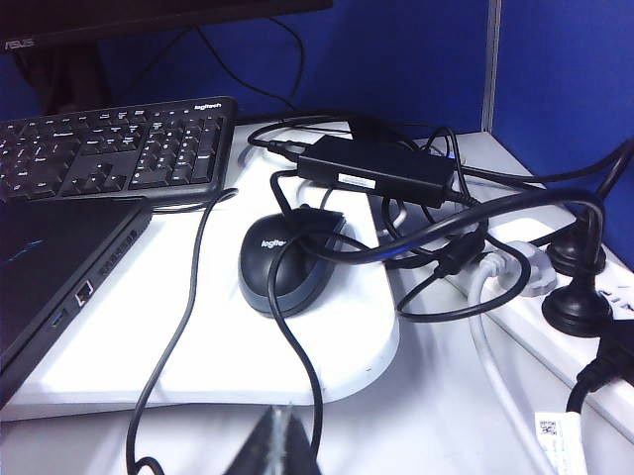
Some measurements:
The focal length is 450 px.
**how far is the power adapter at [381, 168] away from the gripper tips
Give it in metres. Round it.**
Roughly 0.30 metres

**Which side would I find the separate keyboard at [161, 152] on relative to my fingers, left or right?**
Left

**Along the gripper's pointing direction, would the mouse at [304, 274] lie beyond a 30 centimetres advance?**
No

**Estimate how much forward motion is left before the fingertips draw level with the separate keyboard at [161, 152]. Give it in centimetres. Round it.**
Roughly 35 centimetres

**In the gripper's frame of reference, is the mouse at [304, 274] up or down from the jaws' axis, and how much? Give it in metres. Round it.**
Down by 0.07 metres

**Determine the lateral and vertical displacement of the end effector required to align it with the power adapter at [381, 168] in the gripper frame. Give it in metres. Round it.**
Right by 0.05 metres and down by 0.07 metres

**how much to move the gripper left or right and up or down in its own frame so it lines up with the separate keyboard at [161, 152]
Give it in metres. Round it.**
Left by 0.15 metres and down by 0.08 metres

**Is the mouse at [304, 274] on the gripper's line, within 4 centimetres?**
No

